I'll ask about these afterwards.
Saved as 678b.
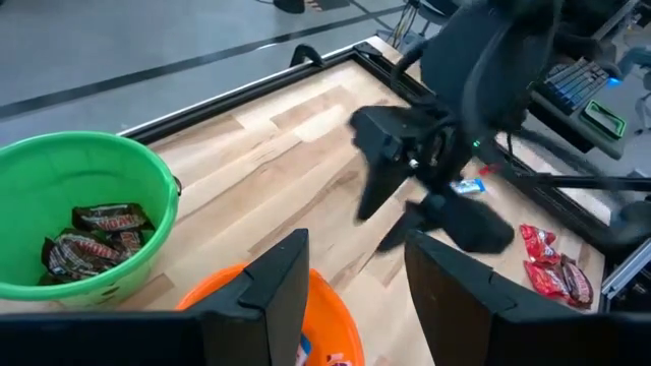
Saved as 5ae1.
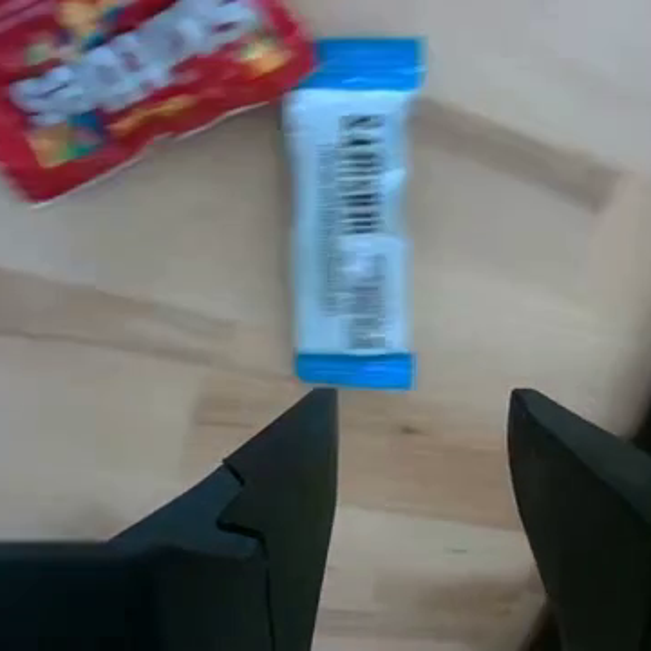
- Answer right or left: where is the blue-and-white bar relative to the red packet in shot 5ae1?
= right
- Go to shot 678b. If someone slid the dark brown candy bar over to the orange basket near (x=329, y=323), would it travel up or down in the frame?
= down
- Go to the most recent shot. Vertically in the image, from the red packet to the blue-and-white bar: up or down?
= down
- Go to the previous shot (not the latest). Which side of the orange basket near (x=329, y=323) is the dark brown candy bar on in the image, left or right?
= left
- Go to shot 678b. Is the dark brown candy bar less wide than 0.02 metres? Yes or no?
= No.
